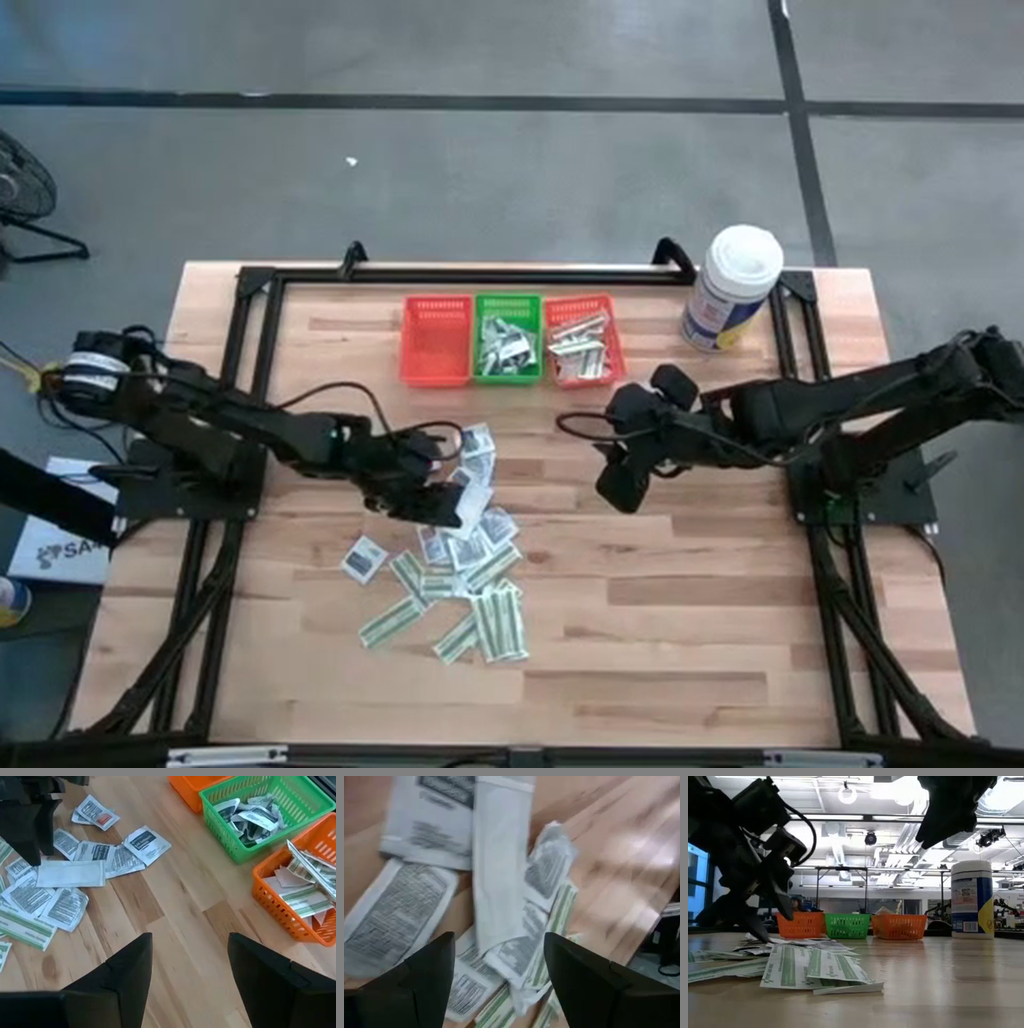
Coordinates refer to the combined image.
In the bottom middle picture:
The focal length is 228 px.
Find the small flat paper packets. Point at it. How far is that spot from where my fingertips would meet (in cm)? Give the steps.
Where the fingertips would meet: pixel (503, 944), depth ~ 11.0 cm
Small flat paper packets: pixel (397, 917), depth ~ 9.4 cm
Ahead = object depth - fingertip depth = 9.4 - 11.0 = -1.6 cm
Right of the fingertips ~ -4.5 cm
Down from the fingertips ~ -1.4 cm
Total distance = sqrt(ahead**2 + right**2 + down**2) = sqrt((-1.6)**2 + (-4.5)**2 + (-1.4)**2) = 5.0 cm
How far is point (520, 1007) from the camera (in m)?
0.182
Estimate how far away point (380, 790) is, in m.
0.076
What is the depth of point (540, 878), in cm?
14.7
